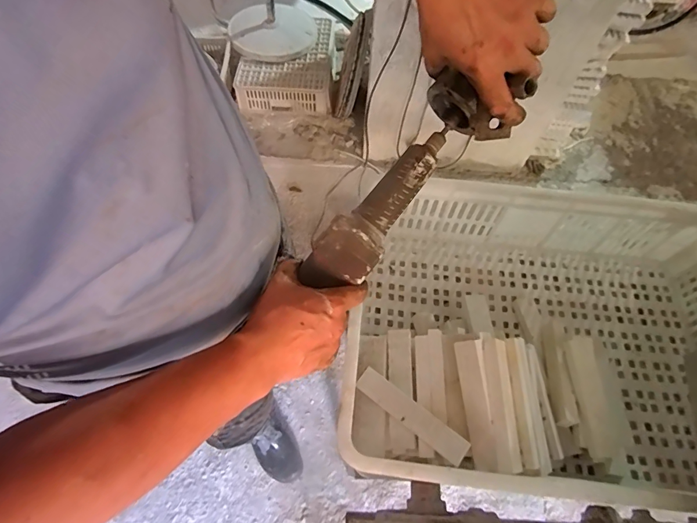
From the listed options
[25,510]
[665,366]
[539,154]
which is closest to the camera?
[25,510]

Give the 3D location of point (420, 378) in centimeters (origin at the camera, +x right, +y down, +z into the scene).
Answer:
(9.3, 15.1, 50.0)

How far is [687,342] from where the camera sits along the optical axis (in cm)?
62.7

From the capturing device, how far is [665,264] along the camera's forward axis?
66.5cm

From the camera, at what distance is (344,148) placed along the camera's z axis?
1653 mm

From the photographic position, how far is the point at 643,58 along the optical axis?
218.4 cm

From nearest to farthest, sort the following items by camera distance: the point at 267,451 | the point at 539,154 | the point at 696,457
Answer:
the point at 696,457, the point at 267,451, the point at 539,154

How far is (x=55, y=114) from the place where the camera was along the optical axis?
170mm

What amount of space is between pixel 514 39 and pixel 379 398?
409mm

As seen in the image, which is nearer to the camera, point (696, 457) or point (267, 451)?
point (696, 457)

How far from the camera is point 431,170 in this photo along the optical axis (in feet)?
1.342

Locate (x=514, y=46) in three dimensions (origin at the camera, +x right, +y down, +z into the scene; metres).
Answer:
(0.139, -0.181, 0.327)

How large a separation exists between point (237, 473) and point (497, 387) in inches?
34.81

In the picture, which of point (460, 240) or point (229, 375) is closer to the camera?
point (229, 375)

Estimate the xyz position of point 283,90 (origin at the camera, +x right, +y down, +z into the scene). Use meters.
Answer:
(-0.269, -0.705, 1.603)

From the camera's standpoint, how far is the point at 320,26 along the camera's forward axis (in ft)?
5.946

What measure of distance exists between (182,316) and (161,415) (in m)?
0.079

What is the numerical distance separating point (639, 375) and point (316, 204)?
1.143m

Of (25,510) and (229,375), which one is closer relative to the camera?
(25,510)

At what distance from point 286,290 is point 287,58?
1622mm

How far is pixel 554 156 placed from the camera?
1575mm

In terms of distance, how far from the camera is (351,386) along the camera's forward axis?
1.509ft

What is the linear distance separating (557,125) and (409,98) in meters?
0.541
